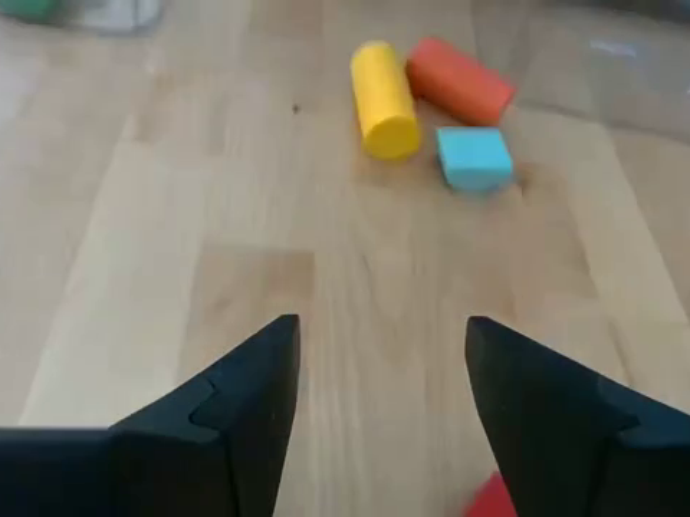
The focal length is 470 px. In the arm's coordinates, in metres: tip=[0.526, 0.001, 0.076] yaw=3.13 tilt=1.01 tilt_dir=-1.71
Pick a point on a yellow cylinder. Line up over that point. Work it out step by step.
Yellow cylinder: pixel (390, 131)
Spot straight below the gripper: (330, 434)
Offset right in the picture: about 0.022 m
Offset up in the picture: about 0.138 m
Picture right, in the arm's axes = (cos(yaw), sin(yaw)) = (cos(3.13), sin(3.13)) = (-1.000, 0.012)
Picture up, in the arm's axes = (-sin(yaw), cos(yaw)) = (-0.012, -1.000)
Move = offset right * picture right + offset up * picture up = 0.022 * (-1.000, 0.012) + 0.138 * (-0.012, -1.000) = (-0.024, -0.138) m
Target = tip + move = (0.526, 0.001) + (-0.024, -0.138) = (0.502, -0.137) m
Distance to move = sqrt((-0.024)^2 + (-0.138)^2) = 0.140 m
Lined up before the move (within 0.02 m)? 0.140 >= 0.02, so no
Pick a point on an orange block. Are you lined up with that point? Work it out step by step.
Orange block: pixel (450, 79)
Spot straight below the gripper: (330, 434)
Offset right in the picture: about 0.058 m
Offset up in the picture: about 0.186 m
Picture right, in the arm's axes = (cos(yaw), sin(yaw)) = (cos(3.13), sin(3.13)) = (-1.000, 0.012)
Picture up, in the arm's axes = (-sin(yaw), cos(yaw)) = (-0.012, -1.000)
Move = offset right * picture right + offset up * picture up = 0.058 * (-1.000, 0.012) + 0.186 * (-0.012, -1.000) = (-0.060, -0.185) m
Target = tip + move = (0.526, 0.001) + (-0.060, -0.185) = (0.466, -0.184) m
Distance to move = sqrt((-0.060)^2 + (-0.185)^2) = 0.194 m
Lined up (within 0.02 m)? 0.194 >= 0.02, so no
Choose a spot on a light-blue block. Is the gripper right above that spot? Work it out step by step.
Light-blue block: pixel (476, 160)
Spot straight below the gripper: (330, 434)
Offset right in the picture: about 0.067 m
Offset up in the picture: about 0.131 m
Picture right, in the arm's axes = (cos(yaw), sin(yaw)) = (cos(3.13), sin(3.13)) = (-1.000, 0.012)
Picture up, in the arm's axes = (-sin(yaw), cos(yaw)) = (-0.012, -1.000)
Move = offset right * picture right + offset up * picture up = 0.067 * (-1.000, 0.012) + 0.131 * (-0.012, -1.000) = (-0.069, -0.130) m
Target = tip + move = (0.526, 0.001) + (-0.069, -0.130) = (0.457, -0.129) m
Distance to move = sqrt((-0.069)^2 + (-0.130)^2) = 0.147 m
Lined up (within 0.02 m)? 0.147 >= 0.02, so no
